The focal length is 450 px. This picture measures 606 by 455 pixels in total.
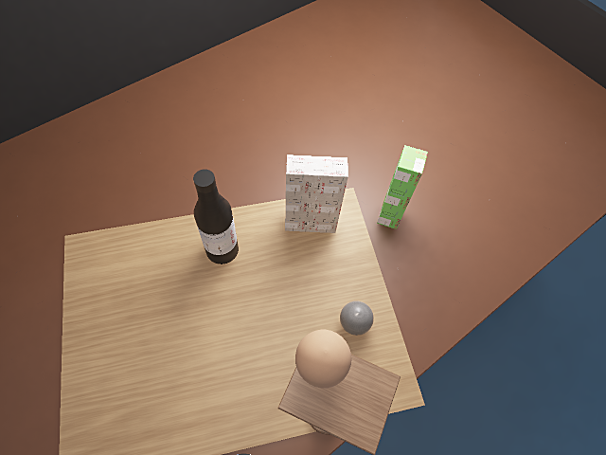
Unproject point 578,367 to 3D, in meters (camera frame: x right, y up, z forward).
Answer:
(0.901, -0.457, 1.488)

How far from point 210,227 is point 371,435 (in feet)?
1.23

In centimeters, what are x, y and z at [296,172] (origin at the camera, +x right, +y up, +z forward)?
(-1.0, 8.6, 70.9)

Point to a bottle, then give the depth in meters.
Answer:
[214, 220], 0.701 meters

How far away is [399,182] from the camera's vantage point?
75.9 cm

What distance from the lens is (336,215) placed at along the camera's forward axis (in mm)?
813

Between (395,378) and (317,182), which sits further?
(317,182)

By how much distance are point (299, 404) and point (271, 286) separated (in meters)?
0.29

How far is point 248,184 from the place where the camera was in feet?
3.02

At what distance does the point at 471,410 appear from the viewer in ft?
4.62

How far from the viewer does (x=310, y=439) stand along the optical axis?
699mm

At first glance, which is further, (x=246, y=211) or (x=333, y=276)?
(x=246, y=211)

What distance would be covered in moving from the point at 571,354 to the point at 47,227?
5.170 ft

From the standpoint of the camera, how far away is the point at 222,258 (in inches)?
31.88

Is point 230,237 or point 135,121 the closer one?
point 230,237

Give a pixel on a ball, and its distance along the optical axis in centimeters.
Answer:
(323, 358), 50.7 centimeters

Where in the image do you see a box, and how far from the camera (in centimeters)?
(314, 192), 75.0 centimeters

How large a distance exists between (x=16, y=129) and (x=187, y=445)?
28.46 inches

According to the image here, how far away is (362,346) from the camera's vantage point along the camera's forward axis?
30.29 inches

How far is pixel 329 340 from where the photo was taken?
20.43 inches
